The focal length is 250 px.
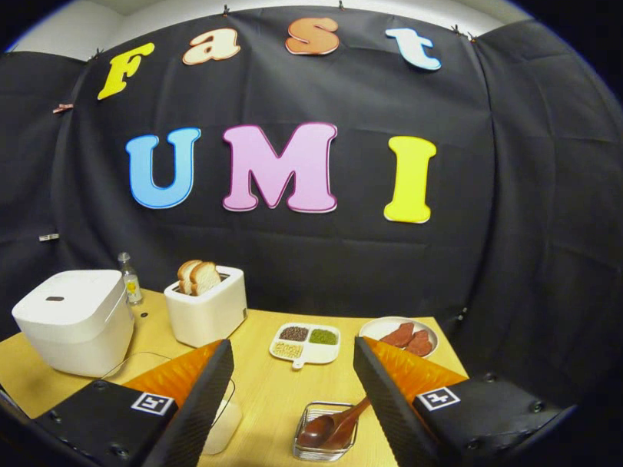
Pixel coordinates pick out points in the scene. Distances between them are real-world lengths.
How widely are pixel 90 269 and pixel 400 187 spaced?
1.252m

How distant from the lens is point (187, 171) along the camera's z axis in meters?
0.713

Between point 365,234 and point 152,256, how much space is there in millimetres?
755

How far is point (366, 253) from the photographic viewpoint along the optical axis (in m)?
0.783

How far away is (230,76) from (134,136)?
430mm

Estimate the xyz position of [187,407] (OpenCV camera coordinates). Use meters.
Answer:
(-0.044, 0.074, 0.060)

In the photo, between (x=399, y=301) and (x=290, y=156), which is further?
(x=399, y=301)

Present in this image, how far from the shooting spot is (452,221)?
30.33 inches

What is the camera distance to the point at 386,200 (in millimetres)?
754

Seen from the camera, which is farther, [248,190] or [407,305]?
[407,305]

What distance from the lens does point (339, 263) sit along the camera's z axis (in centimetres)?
78.7

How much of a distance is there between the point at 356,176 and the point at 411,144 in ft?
0.769

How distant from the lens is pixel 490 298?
71.2cm

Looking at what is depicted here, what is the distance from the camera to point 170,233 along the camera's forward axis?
2.477 feet

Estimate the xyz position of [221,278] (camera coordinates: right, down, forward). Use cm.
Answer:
(-22.9, 13.1, 59.1)

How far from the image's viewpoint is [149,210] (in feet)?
2.405
